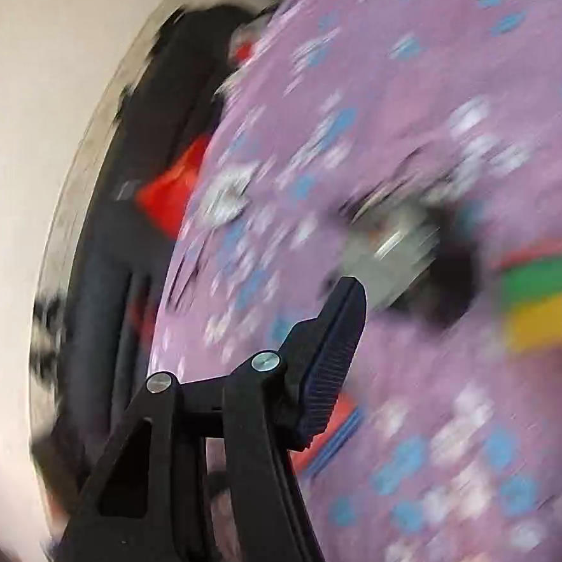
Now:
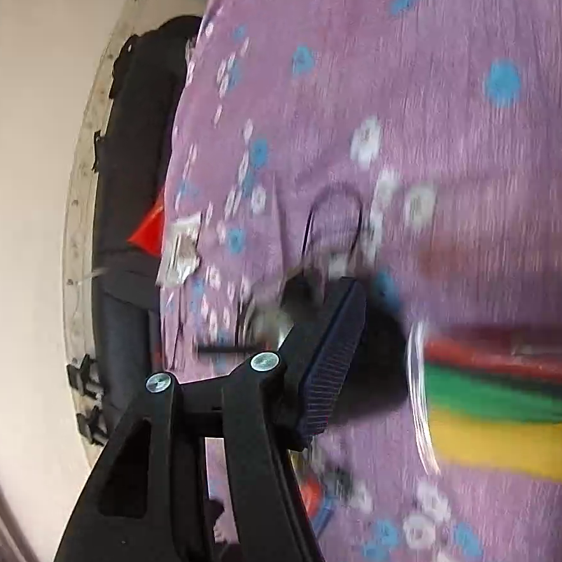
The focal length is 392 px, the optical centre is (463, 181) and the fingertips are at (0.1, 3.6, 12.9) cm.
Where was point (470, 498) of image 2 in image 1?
[515, 393]
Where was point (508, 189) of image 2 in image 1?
out of view
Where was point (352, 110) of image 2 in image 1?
[453, 92]
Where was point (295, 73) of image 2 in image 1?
[392, 61]
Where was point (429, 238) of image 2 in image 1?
[510, 184]
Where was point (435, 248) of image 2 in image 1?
[513, 191]
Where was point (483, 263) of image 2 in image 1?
[549, 202]
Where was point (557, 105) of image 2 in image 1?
out of view
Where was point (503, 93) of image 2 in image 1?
out of view
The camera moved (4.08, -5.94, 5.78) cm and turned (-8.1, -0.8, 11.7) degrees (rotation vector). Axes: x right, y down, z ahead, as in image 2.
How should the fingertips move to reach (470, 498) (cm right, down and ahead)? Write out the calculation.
Same point in image 1: (515, 393)
Lens distortion: too large to triangulate
Depth by eye ~ 12.5 cm
Right of the camera ~ 0.3 cm
Down from the camera ~ 13.4 cm
From the fingertips = (right, down, depth) - fingertips = (0.3, 13.4, 12.5) - (0.1, 3.6, 12.9) = (0.2, 9.8, -0.4) cm
If I closed now, would that point be between the fingertips? no
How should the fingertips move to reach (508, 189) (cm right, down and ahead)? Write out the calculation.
Same point in image 1: out of view, so can't triangulate
Depth by eye ~ 14.5 cm
Right of the camera = (x - centre x) * depth / focal length = (508 - 463) * 14.5 / 392 = 1.7 cm
Down from the camera = (y - centre y) * depth / focal length = (189 - 181) * 14.5 / 392 = 0.3 cm
From the fingertips = (right, down, depth) - fingertips = (1.7, 0.3, 14.5) - (0.1, 3.6, 12.9) = (1.6, -3.3, 1.6) cm
If I closed now, would that point be between the fingertips? no
